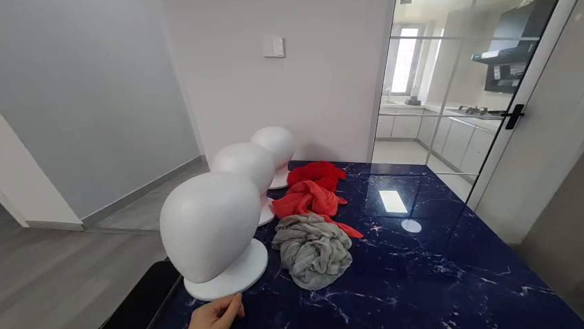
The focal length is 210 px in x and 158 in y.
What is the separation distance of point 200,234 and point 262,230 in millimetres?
286

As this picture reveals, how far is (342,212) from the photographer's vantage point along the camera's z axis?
2.178ft

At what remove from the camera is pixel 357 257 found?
0.51m

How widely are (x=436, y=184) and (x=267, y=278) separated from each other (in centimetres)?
70.0

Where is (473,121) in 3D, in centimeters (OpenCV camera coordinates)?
(189.0, -57.6, 188.9)

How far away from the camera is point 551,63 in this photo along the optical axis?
2.379ft

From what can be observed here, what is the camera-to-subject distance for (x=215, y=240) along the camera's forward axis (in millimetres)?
371

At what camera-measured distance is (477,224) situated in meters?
0.56

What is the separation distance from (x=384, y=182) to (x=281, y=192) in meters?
0.40

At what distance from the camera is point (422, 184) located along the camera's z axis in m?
0.77

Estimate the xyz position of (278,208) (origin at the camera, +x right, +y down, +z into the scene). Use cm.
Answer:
(-3.3, 16.3, 65.0)

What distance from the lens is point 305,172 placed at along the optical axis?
856 mm

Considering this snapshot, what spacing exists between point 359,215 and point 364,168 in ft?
1.26

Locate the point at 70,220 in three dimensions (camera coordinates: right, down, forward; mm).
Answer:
(-1647, 537, 1960)

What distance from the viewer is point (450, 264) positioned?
468 mm

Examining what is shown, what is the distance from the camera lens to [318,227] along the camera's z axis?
1.746 ft
